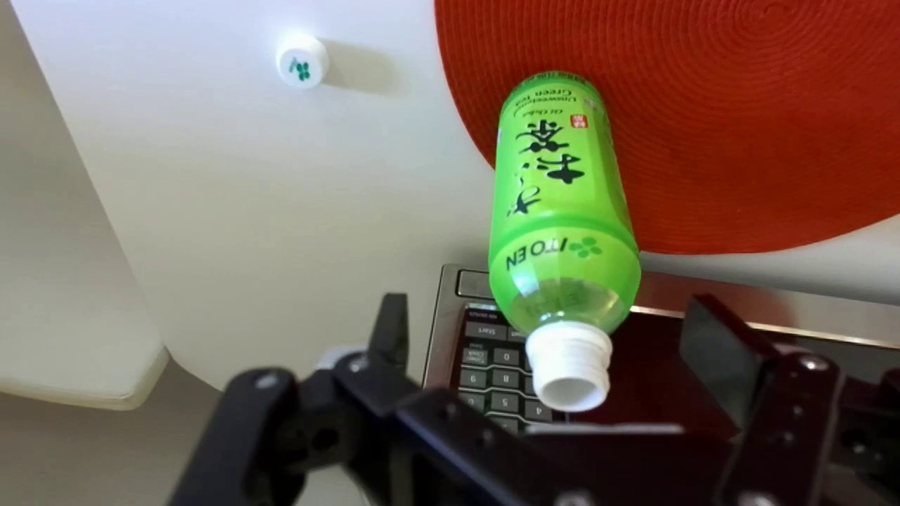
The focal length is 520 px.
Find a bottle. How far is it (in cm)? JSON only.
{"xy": [562, 183], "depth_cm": 22.9}
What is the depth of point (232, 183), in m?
0.41
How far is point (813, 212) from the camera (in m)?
0.36
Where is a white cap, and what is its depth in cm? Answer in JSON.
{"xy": [302, 62], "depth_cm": 32.5}
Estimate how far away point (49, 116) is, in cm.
59.6
